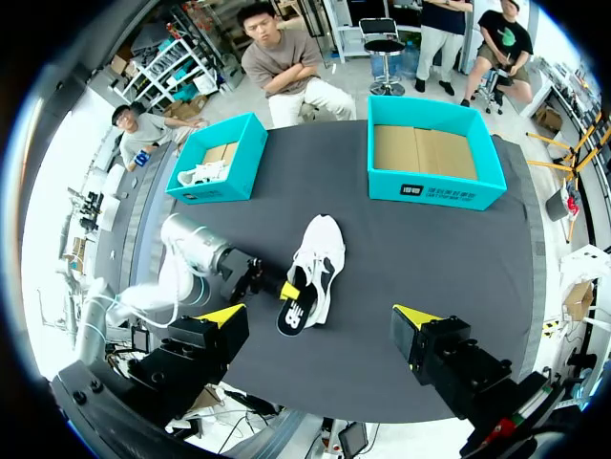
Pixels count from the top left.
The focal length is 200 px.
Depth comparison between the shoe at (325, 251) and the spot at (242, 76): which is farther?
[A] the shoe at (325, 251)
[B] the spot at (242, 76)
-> [B]
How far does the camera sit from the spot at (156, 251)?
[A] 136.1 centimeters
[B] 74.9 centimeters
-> [B]
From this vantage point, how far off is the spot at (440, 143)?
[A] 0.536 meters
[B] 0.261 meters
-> [A]
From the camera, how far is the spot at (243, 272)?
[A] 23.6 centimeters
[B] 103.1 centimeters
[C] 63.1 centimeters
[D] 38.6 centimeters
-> [D]
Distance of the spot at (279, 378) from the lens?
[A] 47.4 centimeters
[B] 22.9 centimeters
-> [A]
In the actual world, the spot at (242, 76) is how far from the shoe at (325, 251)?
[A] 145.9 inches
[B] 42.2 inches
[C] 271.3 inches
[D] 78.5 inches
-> [A]
